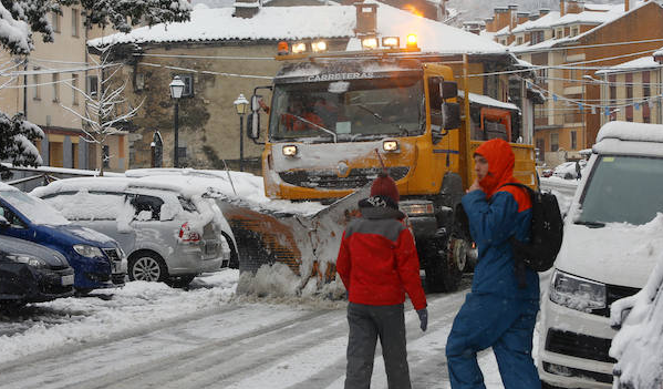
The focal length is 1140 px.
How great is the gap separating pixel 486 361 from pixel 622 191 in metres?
2.27

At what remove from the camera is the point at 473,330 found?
662 centimetres

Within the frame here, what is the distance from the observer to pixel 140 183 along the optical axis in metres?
18.0

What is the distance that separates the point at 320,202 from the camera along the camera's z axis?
15.2 meters

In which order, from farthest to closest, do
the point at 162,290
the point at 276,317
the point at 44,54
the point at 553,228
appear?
the point at 44,54 → the point at 162,290 → the point at 276,317 → the point at 553,228

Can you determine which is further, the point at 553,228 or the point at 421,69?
the point at 421,69

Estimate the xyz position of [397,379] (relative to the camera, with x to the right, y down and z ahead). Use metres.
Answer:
(0.44, 1.23, 7.60)

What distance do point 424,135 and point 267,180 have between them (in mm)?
2265

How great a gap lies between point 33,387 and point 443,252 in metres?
7.49

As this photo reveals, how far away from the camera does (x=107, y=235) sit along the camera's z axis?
1763cm

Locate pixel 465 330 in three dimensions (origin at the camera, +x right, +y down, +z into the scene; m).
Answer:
(0.78, 0.79, 6.65)

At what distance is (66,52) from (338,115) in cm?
4036

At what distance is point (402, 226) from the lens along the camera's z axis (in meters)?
7.71

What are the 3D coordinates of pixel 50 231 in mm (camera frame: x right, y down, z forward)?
(-3830, 497, 15549)

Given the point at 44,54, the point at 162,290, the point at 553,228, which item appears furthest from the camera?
the point at 44,54

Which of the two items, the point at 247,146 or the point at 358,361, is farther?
the point at 247,146

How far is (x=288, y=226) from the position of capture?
48.7 feet

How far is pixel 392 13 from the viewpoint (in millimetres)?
57464

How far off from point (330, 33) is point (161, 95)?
8.81 meters

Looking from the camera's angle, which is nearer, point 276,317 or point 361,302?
point 361,302

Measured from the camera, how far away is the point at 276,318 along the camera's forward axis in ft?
44.5

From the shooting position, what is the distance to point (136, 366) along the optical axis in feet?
34.1

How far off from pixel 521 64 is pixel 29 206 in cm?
4285
